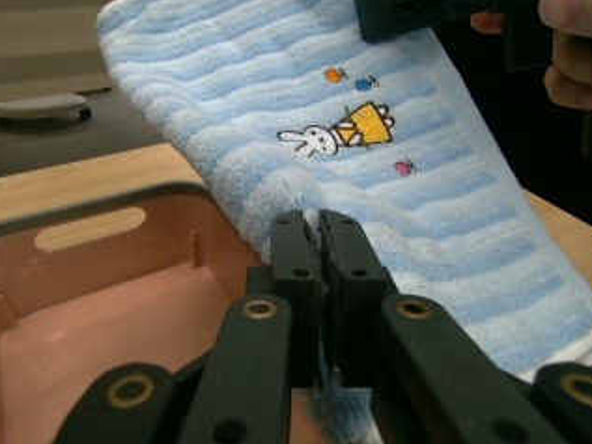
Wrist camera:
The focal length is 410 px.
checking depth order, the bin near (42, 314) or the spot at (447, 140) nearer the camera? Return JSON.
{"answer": "spot at (447, 140)"}
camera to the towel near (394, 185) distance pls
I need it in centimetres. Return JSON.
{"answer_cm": 17.7}
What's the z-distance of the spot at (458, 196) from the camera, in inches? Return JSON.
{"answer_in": 7.2}
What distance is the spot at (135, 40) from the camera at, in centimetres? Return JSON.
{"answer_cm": 19.7}
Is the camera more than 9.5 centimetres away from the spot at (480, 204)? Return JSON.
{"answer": true}
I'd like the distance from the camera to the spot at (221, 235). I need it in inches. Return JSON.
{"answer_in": 12.9}
